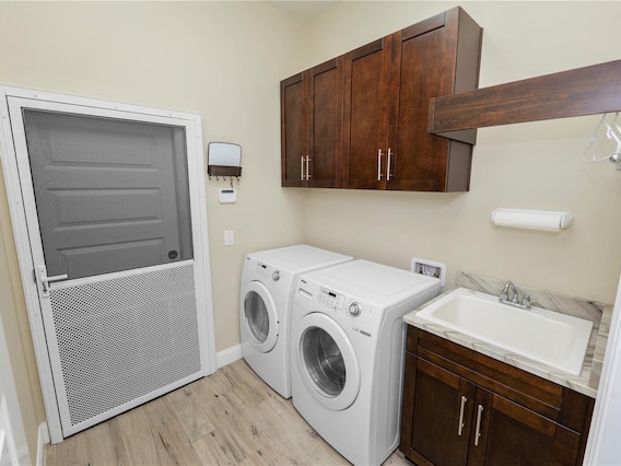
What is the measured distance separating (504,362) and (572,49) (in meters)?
1.43

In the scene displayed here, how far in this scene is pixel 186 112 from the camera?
207cm

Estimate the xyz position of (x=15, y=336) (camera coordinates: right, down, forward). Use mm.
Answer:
(-1449, 510, 1553)

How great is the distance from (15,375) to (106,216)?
34.7 inches

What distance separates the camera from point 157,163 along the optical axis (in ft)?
6.60

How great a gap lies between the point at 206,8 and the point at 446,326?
2456mm

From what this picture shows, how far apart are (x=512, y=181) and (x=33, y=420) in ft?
9.42

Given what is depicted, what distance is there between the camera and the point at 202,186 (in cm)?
218

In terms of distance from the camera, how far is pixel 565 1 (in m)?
1.35

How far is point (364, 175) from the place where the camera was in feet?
6.33

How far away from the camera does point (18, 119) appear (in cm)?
155

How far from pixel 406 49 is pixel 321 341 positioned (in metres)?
1.75

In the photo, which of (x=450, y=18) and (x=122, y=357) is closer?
(x=450, y=18)

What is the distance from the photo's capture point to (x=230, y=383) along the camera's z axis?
2327 millimetres

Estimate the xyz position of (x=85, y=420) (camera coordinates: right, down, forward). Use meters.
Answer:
(-1.37, 1.14, 1.90)

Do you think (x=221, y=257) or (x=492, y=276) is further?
(x=221, y=257)

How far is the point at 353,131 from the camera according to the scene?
1.96m

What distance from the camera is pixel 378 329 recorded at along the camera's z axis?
1418 mm

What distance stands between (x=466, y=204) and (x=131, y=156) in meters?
2.06

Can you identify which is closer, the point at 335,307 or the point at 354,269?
the point at 335,307

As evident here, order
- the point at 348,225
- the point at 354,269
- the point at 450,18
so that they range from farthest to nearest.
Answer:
the point at 348,225, the point at 354,269, the point at 450,18

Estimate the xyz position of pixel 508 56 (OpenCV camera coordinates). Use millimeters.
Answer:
(1035, -919, 1542)

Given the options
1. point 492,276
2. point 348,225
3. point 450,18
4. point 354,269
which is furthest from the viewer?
point 348,225
